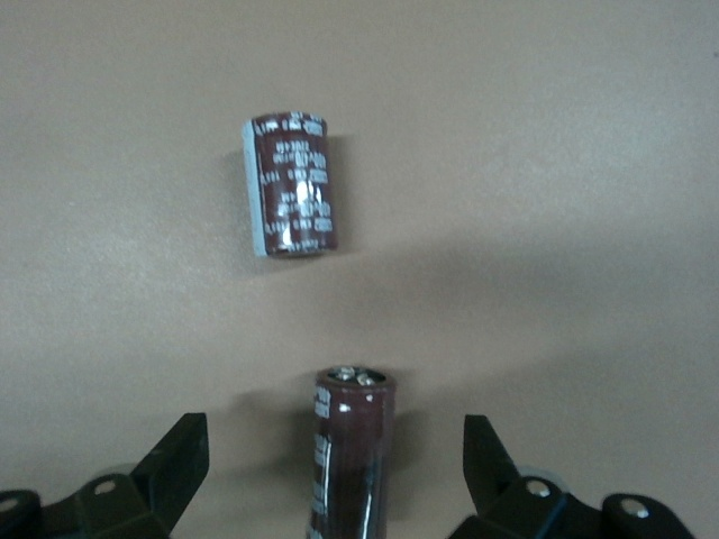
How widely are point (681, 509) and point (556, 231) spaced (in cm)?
12.6

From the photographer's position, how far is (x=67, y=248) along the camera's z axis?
0.553 feet

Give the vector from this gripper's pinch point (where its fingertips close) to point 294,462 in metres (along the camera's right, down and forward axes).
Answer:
(-0.017, 0.013, 0.009)

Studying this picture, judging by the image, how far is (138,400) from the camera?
0.559 ft

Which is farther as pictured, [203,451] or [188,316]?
[188,316]

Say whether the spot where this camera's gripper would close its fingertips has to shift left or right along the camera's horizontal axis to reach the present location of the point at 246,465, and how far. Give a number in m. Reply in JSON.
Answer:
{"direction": "left", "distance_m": 0.036}

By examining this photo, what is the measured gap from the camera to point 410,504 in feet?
0.574

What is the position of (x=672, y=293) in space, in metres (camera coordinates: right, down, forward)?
(0.127, 0.008, 0.177)

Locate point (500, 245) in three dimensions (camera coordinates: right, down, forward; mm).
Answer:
(55, -12, 174)

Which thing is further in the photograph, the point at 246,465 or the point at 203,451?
the point at 246,465

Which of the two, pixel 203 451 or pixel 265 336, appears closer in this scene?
pixel 203 451

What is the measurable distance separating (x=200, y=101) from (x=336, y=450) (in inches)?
5.51

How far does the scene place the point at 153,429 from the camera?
0.171m

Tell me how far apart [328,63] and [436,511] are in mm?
184

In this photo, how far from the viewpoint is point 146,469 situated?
116 millimetres

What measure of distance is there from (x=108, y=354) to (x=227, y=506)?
0.077m

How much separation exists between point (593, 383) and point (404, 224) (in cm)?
10.1

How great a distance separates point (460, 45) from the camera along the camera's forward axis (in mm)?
172

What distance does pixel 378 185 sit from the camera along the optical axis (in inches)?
6.77

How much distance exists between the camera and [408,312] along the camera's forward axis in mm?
173

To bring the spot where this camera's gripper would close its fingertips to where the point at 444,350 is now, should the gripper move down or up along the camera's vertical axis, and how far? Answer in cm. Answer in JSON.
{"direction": "up", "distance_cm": 3.2}

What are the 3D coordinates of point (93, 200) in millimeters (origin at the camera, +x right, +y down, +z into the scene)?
(-105, -29, 168)

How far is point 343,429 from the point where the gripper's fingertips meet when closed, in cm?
2.2

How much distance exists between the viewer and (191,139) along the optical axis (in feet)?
0.556

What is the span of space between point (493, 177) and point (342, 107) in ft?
0.218
